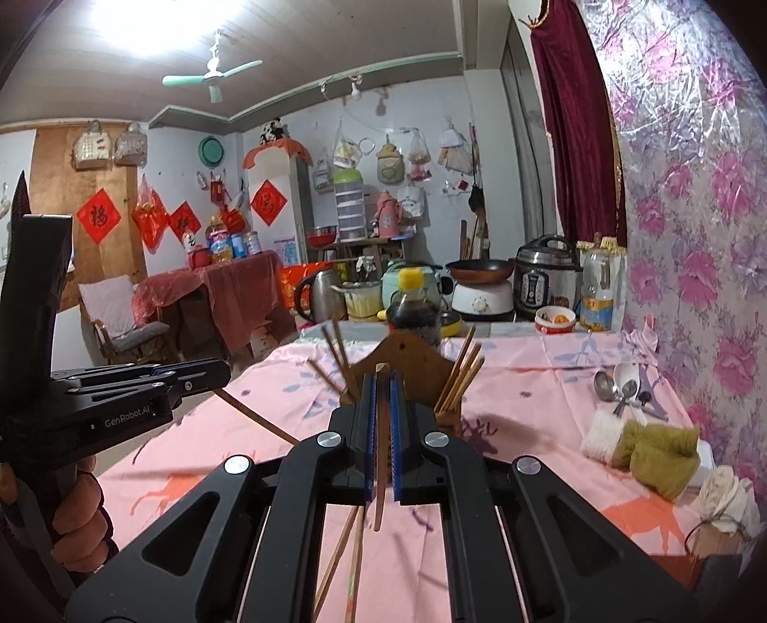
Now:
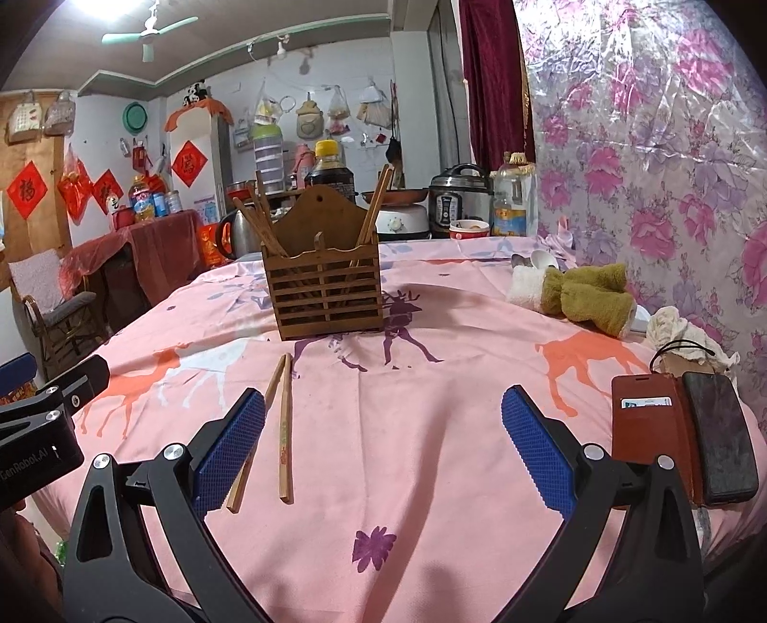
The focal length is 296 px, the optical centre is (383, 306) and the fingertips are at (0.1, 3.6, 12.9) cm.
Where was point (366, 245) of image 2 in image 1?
[448, 413]
